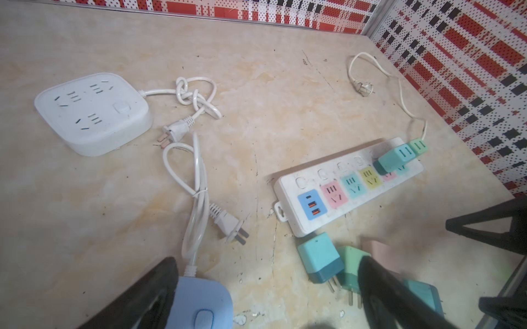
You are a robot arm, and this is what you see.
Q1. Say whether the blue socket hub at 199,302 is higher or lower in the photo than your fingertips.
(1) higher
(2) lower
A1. 2

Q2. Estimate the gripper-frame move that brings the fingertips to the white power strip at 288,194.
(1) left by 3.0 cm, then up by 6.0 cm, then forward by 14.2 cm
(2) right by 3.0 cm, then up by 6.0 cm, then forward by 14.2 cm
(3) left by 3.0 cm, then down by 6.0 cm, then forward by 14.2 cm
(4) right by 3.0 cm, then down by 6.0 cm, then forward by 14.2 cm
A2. 4

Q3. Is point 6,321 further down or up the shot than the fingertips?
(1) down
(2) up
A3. 1

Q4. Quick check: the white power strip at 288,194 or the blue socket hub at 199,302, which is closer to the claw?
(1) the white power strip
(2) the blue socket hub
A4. 2

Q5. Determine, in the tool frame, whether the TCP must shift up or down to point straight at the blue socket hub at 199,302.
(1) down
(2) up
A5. 1

